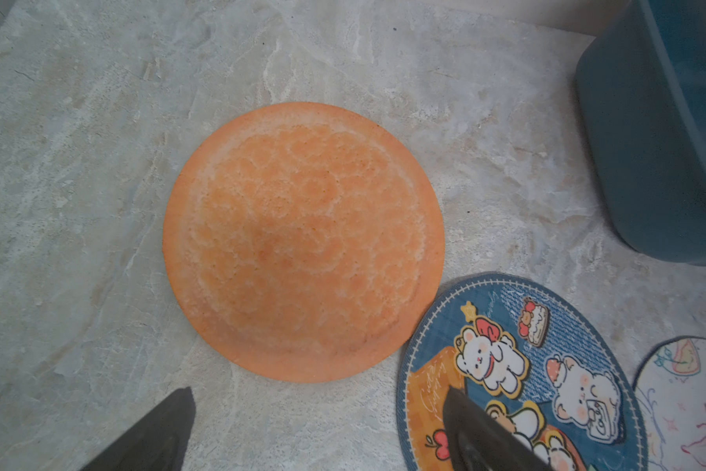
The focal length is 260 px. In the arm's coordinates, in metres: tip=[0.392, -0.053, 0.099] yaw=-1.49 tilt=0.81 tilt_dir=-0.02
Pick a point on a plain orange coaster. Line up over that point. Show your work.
Plain orange coaster: pixel (302, 240)
Going straight down, the gripper lands at: (308, 368)
Error right in the picture: about -0.006 m
Error up in the picture: about 0.080 m
Picture right, in the arm's axes = (cos(yaw), sin(yaw)) = (cos(-1.49), sin(-1.49)) = (0.081, -0.997)
Picture up, in the arm's axes = (-sin(yaw), cos(yaw)) = (0.997, 0.081)
Move = error right * picture right + error up * picture up = -0.006 * (0.081, -0.997) + 0.080 * (0.997, 0.081) = (0.079, 0.012) m
Target = tip + move = (0.392, -0.053) + (0.079, 0.012) = (0.471, -0.041) m
Length of the move = sqrt(0.079^2 + 0.012^2) = 0.080 m
Lined up to begin with (within 0.02 m)? 0.080 >= 0.02, so no
